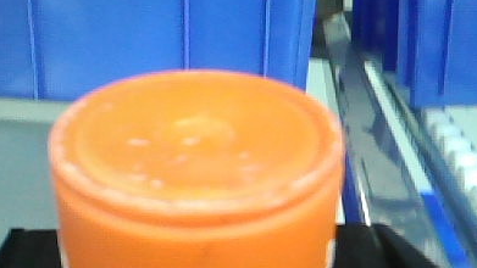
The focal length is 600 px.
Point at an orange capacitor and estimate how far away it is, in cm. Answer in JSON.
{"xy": [197, 232], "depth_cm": 7.3}
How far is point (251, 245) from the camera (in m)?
0.074
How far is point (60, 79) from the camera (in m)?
0.540
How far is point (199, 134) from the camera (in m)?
0.087
